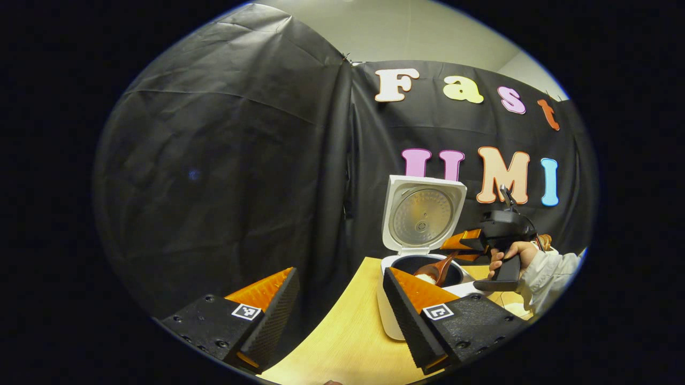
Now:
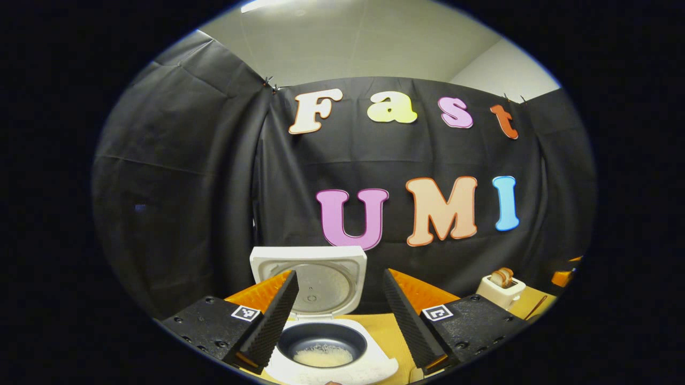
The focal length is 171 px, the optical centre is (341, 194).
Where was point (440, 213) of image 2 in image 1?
[502, 178]
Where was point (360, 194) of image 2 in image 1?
[442, 154]
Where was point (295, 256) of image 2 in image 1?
[425, 181]
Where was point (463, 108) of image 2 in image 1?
[517, 97]
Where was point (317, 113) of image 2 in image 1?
[399, 86]
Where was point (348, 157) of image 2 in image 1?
[431, 123]
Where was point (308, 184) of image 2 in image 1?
[394, 144]
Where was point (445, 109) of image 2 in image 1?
[503, 96]
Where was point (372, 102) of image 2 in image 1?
[446, 83]
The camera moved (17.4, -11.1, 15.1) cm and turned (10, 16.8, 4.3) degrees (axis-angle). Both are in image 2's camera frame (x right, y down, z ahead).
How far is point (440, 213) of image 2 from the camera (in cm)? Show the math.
In image 1: (502, 178)
Lens distortion: too large to triangulate
Depth ≈ 65.3 cm
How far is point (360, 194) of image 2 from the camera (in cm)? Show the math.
In image 1: (442, 154)
Lens distortion: too large to triangulate
Depth ≈ 73.3 cm
